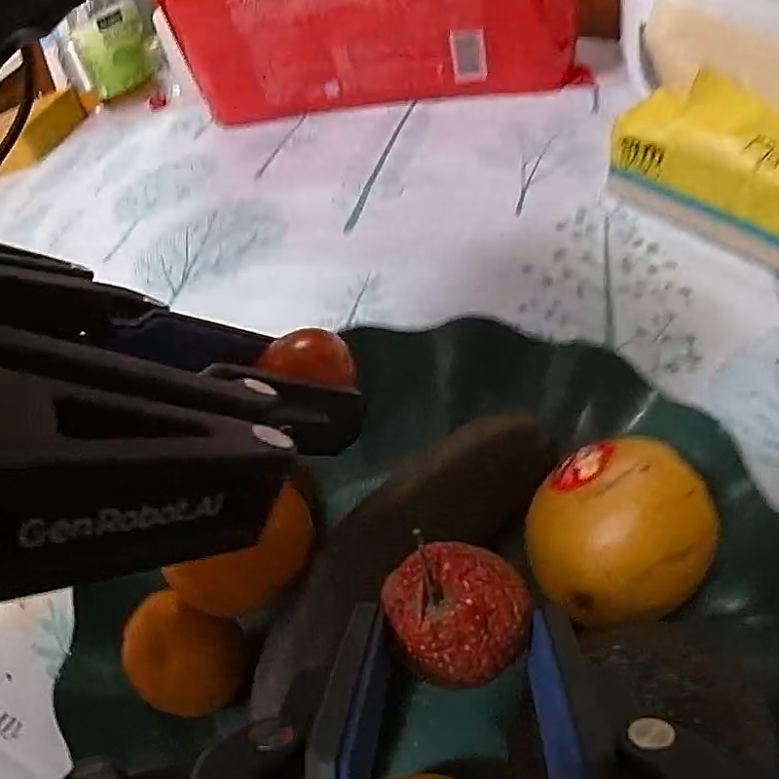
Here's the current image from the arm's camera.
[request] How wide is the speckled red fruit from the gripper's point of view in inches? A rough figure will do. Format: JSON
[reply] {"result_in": 1}
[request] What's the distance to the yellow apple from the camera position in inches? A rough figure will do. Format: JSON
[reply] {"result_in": 5}
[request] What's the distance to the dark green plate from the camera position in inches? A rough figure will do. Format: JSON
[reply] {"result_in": 6}
